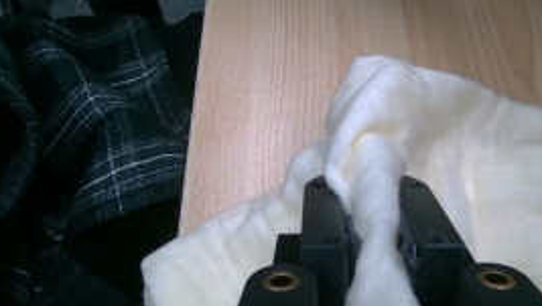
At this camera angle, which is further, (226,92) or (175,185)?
(175,185)

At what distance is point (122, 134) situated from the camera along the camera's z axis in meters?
0.21

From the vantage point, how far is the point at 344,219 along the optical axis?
0.271 feet

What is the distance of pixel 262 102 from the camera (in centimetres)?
16.4

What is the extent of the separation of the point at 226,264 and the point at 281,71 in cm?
9.3

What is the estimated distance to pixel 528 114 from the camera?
0.10m

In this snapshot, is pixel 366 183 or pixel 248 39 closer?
pixel 366 183

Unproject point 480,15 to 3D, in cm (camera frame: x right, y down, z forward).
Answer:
(8.0, -5.3, 16.3)

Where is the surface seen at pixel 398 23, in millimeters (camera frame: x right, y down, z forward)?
(50, -50, 169)

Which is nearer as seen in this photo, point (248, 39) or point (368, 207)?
point (368, 207)

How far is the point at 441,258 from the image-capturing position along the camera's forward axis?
0.07m

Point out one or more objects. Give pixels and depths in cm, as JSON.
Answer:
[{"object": "worktop", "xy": [303, 27], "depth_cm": 17.9}]

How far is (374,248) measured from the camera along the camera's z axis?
0.08m

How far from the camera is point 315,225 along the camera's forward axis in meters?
0.08

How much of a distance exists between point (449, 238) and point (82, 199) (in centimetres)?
17.3

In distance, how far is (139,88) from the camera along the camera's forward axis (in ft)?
0.86

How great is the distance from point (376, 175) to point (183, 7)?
3.986ft

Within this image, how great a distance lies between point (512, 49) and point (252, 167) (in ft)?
0.33
